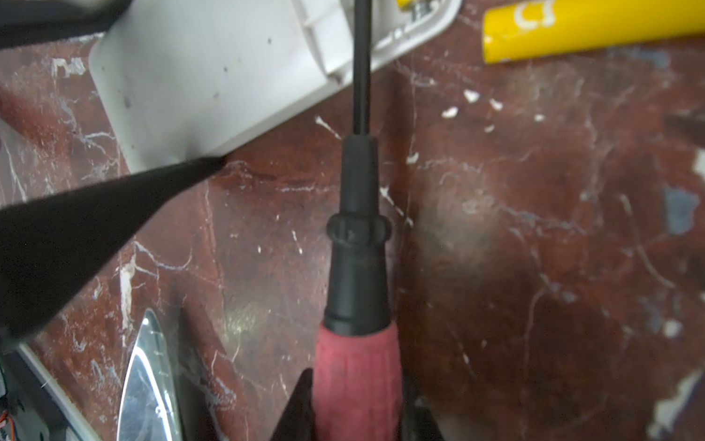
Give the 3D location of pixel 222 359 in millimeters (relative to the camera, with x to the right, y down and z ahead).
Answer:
(-56, 55, 140)

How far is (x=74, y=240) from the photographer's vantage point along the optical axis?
0.218 ft

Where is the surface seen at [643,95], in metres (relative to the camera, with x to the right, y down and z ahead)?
(0.059, -0.024, 0.063)

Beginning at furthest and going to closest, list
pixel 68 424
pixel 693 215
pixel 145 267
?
pixel 68 424
pixel 145 267
pixel 693 215

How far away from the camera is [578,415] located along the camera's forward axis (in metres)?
0.08

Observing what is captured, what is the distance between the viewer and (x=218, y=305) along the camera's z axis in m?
0.14

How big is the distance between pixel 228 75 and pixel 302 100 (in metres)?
0.02

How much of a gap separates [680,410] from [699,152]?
51 millimetres

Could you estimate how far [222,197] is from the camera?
12.5 centimetres

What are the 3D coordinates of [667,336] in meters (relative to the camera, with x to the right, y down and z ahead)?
(0.067, 0.023, 0.069)

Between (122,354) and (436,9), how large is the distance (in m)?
0.22

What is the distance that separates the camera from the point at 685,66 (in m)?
0.06

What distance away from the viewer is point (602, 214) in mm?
70

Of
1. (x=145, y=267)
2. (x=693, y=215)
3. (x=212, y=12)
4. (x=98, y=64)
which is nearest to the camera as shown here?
(x=693, y=215)

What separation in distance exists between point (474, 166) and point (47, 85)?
0.24 metres

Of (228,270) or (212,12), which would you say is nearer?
(212,12)

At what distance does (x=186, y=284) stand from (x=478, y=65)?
0.14 m

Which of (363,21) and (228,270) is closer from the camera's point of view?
(363,21)

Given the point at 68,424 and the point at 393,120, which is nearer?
the point at 393,120

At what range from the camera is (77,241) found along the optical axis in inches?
2.63

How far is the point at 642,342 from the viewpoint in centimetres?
7.1

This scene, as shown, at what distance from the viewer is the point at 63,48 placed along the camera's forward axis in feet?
0.54

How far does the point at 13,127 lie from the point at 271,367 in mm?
238
